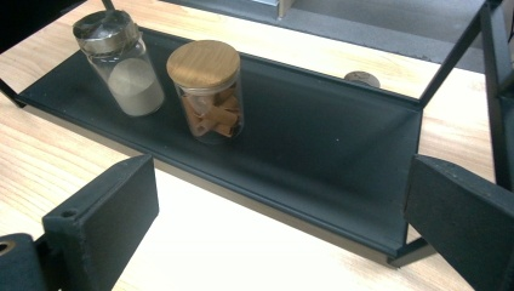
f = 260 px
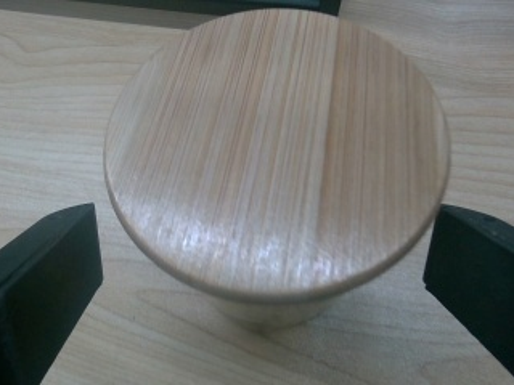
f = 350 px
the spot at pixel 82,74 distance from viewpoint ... 0.191 m.
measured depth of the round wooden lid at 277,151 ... 0.066 m.
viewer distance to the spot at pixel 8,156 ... 0.169 m.
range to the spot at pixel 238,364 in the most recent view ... 0.129 m.
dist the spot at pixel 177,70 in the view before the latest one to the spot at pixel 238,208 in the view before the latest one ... 0.144 m.
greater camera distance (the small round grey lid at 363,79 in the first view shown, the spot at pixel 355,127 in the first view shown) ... The small round grey lid at 363,79 in the first view shown.
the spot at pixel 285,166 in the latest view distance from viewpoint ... 0.065 m.
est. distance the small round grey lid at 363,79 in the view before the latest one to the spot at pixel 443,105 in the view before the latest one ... 0.106 m.
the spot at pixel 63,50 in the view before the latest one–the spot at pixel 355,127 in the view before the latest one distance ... 0.469 m.
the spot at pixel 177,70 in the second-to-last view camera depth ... 0.236 m.
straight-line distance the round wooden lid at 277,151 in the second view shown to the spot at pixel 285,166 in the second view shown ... 0.003 m.
